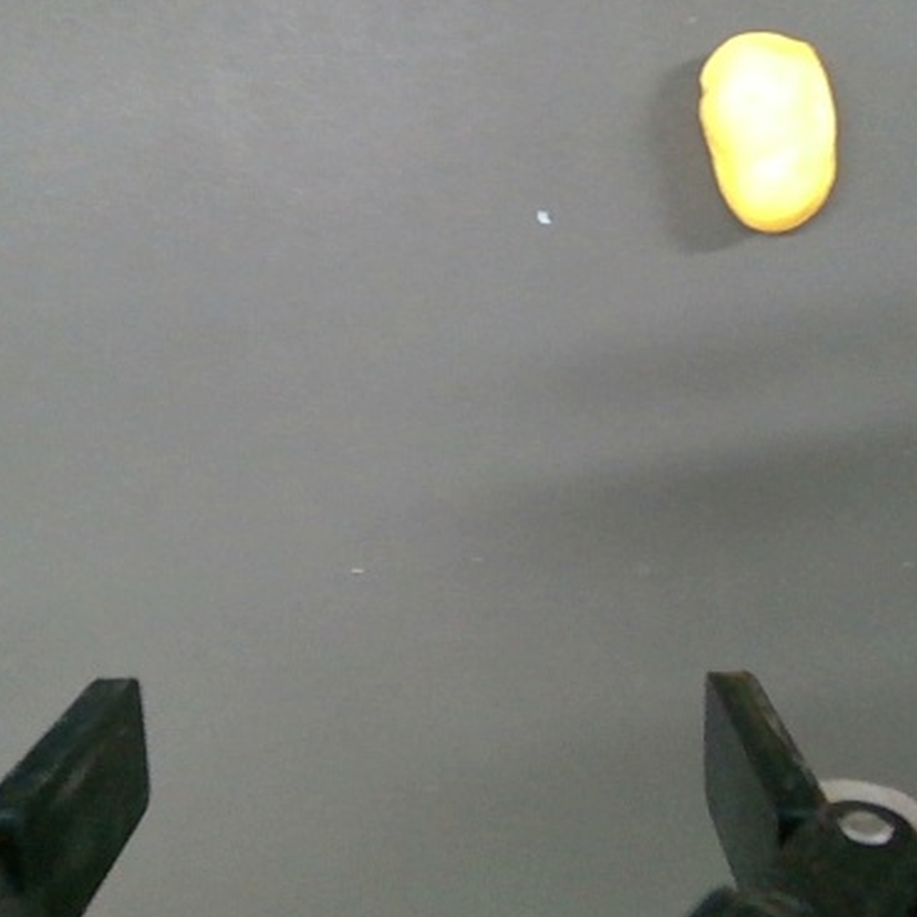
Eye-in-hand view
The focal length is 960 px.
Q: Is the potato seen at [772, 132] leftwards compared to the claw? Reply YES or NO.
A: NO
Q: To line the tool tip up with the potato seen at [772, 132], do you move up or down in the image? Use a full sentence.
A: Going by the hand-eye camera, the hand must shift toward the potato seen at [772, 132] up.
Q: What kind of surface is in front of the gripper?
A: It is a plain, flat grey surface with a few small specks on it.
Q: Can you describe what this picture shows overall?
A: A rounded, oblong yellow object lies near the top right of a plain grey surface and casts a soft shadow to its left. Two dark gripper fingers reach in from the bottom corners, and a few tiny pale specks are scattered about.
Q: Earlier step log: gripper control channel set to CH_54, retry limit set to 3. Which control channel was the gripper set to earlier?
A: The gripper control channel was set to CH_54.
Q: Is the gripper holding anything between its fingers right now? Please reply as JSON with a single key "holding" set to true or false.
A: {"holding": false}
